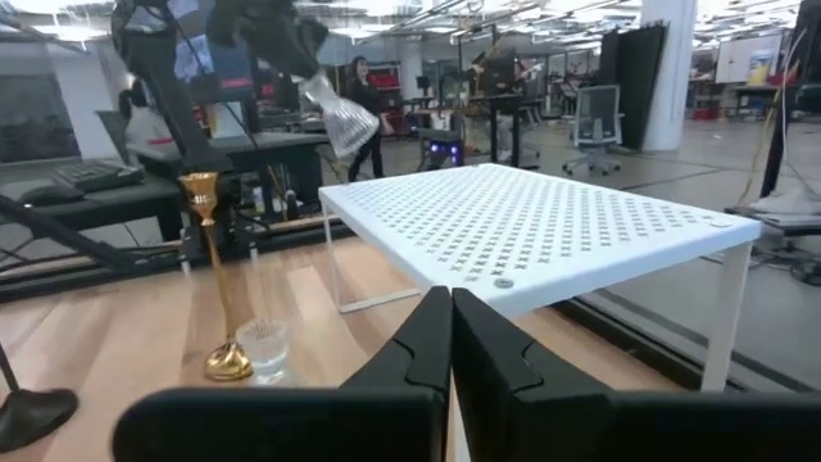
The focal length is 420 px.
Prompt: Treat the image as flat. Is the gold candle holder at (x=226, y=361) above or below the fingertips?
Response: Below

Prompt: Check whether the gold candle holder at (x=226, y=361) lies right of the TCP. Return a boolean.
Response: False

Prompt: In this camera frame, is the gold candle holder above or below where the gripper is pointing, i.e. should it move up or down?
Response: down

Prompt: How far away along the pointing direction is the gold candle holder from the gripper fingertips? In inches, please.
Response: 9.4

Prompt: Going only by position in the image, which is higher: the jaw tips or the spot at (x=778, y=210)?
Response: The spot at (x=778, y=210)

